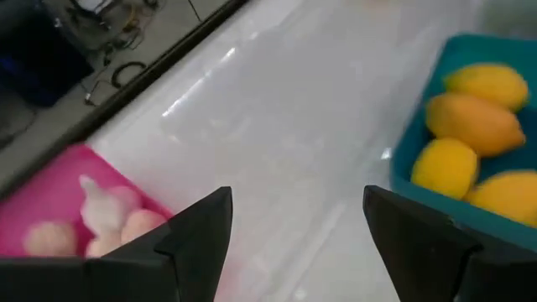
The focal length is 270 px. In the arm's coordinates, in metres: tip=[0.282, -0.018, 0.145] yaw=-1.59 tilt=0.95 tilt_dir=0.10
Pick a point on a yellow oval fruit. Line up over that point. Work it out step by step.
Yellow oval fruit: pixel (445, 170)
Spot straight below the gripper: (313, 273)
Gap right in the picture ~ 0.113 m
Gap up in the picture ~ 0.063 m
Picture right, in the arm's axes = (cos(yaw), sin(yaw)) = (cos(-1.59), sin(-1.59)) = (-0.019, -1.000)
Picture up, in the arm's axes = (-sin(yaw), cos(yaw)) = (1.000, -0.019)
Move = gap right * picture right + gap up * picture up = 0.113 * (-0.019, -1.000) + 0.063 * (1.000, -0.019) = (0.061, -0.114) m
Goal = tip + move = (0.282, -0.018) + (0.061, -0.114) = (0.343, -0.132) m
Length of the move = sqrt(0.061**2 + (-0.114)**2) = 0.129 m
Lined up already (within 0.02 m)? 0.129 >= 0.02, so no
